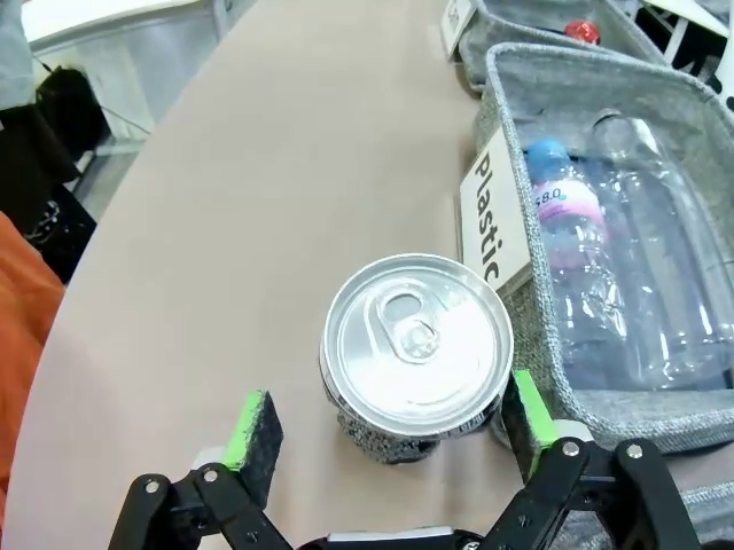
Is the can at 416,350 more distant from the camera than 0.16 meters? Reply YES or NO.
NO
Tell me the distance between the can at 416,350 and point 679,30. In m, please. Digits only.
2.004
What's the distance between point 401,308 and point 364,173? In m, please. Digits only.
0.231
